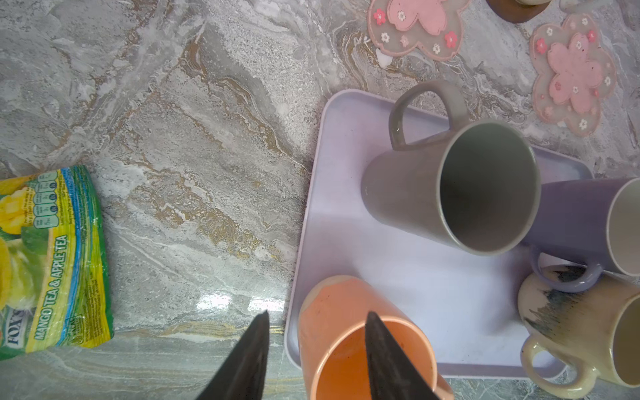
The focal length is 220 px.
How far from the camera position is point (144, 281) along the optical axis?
204mm

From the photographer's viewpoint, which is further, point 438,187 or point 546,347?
point 546,347

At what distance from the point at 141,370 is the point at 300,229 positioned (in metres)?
0.186

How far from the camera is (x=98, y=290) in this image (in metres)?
0.184

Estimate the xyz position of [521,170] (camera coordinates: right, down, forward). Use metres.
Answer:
(0.141, -0.017, 0.155)

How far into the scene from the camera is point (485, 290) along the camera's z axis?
0.280 m

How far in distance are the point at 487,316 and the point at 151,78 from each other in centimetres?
44.3

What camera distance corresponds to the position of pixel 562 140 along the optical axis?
30.6 cm

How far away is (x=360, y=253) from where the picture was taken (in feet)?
0.798

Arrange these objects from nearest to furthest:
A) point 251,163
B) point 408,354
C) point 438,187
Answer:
1. point 438,187
2. point 408,354
3. point 251,163

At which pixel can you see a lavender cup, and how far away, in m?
[571,222], 0.227 m

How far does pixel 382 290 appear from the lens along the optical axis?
0.819 ft

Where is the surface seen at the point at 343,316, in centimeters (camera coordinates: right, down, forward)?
(1.8, 7.8, 15.6)

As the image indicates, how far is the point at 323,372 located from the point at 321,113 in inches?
9.14

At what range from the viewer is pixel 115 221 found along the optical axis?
0.199 metres

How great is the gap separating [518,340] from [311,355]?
308 mm

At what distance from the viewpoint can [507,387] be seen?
29.3 cm

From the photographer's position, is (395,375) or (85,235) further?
(85,235)
